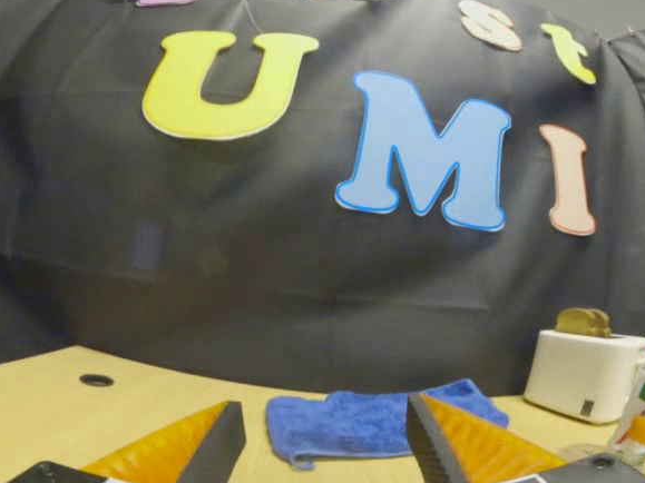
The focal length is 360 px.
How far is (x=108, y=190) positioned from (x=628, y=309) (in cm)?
124.5

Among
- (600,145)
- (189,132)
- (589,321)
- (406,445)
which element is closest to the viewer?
(406,445)

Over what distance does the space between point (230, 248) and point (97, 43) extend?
2.377 ft

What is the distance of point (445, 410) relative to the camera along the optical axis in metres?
0.123

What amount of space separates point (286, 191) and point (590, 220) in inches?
28.66

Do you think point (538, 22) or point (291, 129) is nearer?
point (291, 129)

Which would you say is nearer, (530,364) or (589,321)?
(589,321)

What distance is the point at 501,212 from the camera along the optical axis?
0.683m

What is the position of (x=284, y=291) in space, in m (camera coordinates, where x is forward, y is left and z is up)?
(0.639, 0.068, -0.101)

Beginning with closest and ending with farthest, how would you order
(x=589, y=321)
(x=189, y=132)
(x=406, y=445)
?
1. (x=406, y=445)
2. (x=589, y=321)
3. (x=189, y=132)

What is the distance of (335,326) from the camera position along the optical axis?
639 mm

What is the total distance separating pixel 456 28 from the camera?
2.388 ft

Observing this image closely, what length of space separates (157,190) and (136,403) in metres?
0.435

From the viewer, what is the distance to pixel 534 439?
388 millimetres

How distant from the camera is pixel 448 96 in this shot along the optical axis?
2.295 feet

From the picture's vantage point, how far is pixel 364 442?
1.196 feet

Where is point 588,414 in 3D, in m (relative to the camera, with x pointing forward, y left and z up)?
(0.402, -0.444, -0.325)

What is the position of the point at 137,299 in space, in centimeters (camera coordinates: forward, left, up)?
(61.8, 35.6, -12.5)

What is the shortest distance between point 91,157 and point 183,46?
350 mm

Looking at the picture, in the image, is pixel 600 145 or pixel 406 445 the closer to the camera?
pixel 406 445

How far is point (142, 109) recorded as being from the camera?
643mm

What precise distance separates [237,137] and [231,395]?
535mm

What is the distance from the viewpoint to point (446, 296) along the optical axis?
25.85 inches
